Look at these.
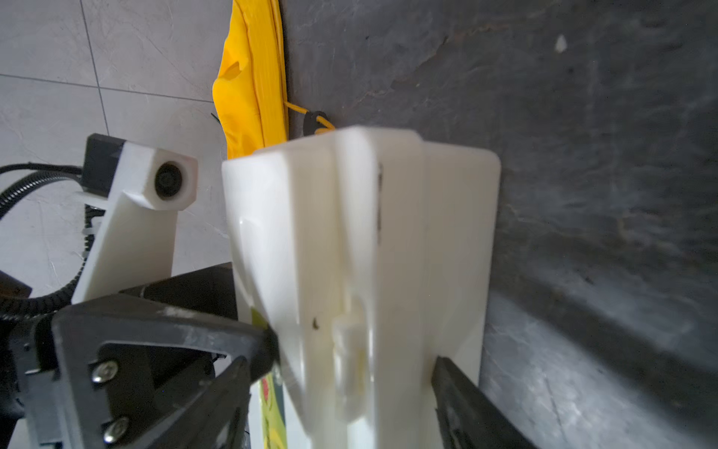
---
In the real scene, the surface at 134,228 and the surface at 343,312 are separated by 12.1 centimetres, point to point.
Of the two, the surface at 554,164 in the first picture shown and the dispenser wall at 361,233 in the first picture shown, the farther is the surface at 554,164 in the first picture shown.
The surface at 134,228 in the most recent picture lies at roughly 12.7 centimetres from the camera.
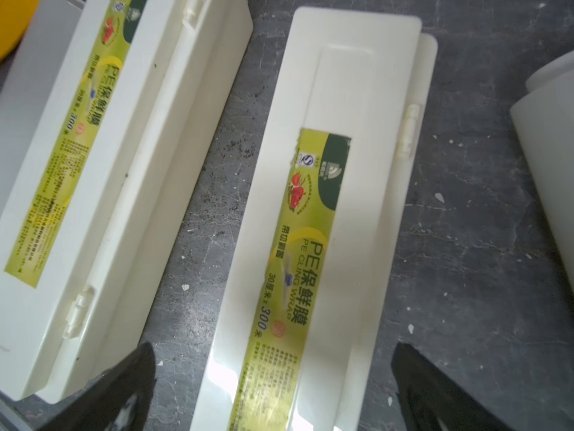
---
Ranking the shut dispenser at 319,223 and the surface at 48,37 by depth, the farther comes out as the surface at 48,37.
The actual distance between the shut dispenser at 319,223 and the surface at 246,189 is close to 11.8 centimetres.
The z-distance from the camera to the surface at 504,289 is 19.5 centimetres.
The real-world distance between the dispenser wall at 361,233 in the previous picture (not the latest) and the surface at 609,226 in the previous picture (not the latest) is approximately 8.1 centimetres.
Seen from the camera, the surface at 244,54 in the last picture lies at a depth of 25.7 centimetres.
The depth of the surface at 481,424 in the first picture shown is 6.2 centimetres.
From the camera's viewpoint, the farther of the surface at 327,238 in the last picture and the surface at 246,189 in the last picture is the surface at 246,189 in the last picture.
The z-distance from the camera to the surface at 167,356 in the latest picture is 23.2 centimetres.
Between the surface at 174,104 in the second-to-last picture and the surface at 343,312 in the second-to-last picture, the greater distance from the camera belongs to the surface at 174,104 in the second-to-last picture.
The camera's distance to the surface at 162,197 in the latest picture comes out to 19.4 centimetres.
